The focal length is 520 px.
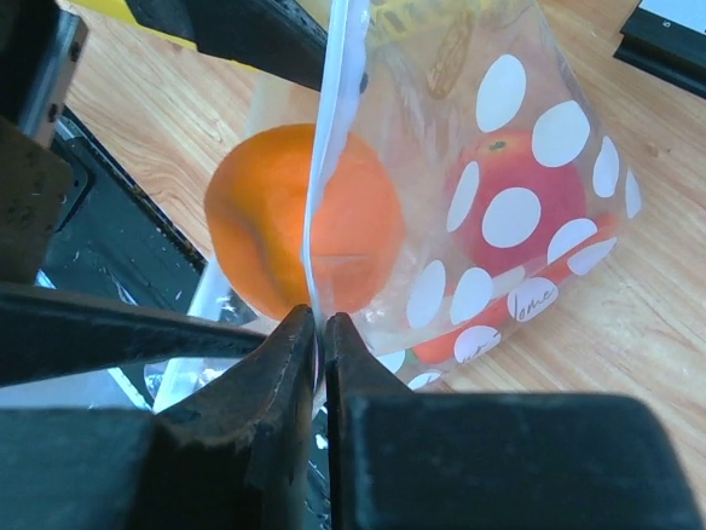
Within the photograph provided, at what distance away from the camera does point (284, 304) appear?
0.527 ft

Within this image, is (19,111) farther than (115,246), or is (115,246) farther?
(115,246)

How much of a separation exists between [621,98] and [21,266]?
1.071 ft

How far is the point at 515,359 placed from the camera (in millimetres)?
337

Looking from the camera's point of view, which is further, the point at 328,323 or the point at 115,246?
the point at 115,246

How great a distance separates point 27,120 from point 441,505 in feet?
0.494

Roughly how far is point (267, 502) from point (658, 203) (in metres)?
0.315

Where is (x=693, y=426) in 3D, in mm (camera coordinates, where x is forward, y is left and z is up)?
(302, -196, -93)

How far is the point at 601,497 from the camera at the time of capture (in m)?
0.030

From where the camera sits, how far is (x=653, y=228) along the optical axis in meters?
0.310

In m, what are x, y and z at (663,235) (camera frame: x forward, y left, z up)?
(0.308, -0.183, 0.018)

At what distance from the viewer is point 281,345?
0.112 metres

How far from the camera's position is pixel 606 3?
1.046ft

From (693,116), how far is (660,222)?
6.3 cm

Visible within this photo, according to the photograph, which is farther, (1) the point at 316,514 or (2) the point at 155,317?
(1) the point at 316,514

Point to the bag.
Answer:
[426, 149]

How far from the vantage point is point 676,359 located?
1.002 ft

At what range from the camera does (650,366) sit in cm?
31.0
